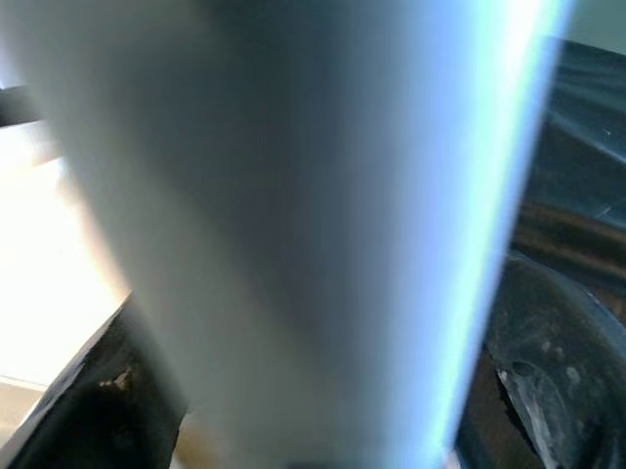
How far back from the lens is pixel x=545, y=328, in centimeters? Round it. 6 centimeters.
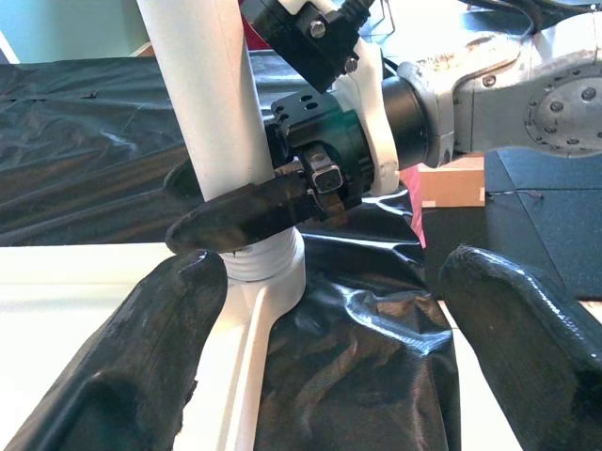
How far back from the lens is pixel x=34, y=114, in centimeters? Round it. 54 centimeters.
